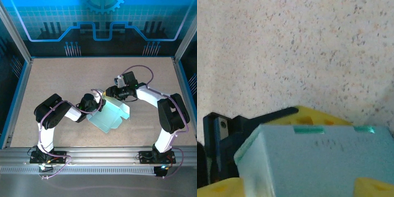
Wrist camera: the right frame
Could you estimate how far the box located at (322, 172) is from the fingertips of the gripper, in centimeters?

1.4 centimeters

